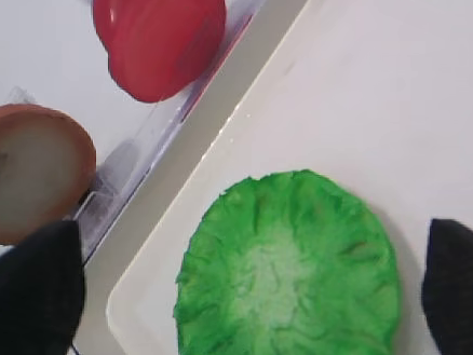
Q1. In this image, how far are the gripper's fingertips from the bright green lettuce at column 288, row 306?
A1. roughly 13.1 centimetres

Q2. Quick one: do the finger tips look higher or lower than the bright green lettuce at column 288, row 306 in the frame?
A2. higher

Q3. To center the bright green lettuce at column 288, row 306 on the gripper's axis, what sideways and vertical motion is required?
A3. right: 1.7 centimetres and down: 9.0 centimetres

